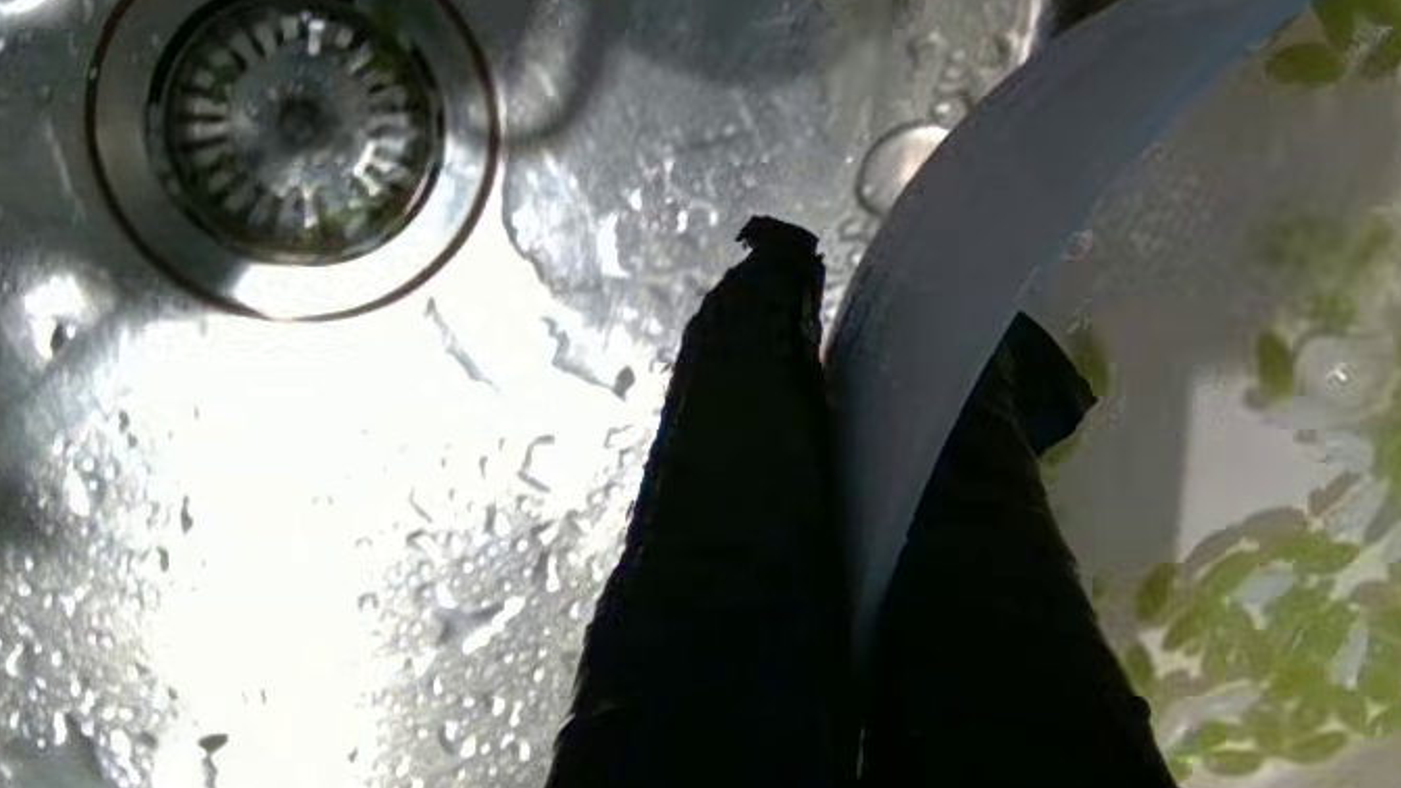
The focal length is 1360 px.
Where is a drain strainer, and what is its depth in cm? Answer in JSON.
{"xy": [288, 80], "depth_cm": 40.1}
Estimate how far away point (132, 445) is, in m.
0.420
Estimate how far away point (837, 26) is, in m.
0.425
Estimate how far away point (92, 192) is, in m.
0.397
